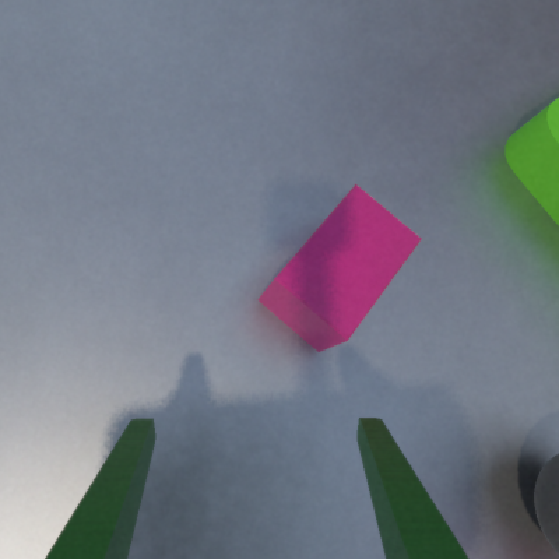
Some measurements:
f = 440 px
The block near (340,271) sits 18.8 cm from the camera.
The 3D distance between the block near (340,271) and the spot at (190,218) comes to 8.2 cm.
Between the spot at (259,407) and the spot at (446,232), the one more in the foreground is the spot at (259,407).
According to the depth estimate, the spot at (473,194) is 26.6 cm from the camera.
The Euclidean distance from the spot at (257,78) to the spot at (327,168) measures 6.7 cm.
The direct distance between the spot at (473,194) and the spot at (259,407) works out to 17.6 cm.
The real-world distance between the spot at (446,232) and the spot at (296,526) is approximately 17.0 cm.
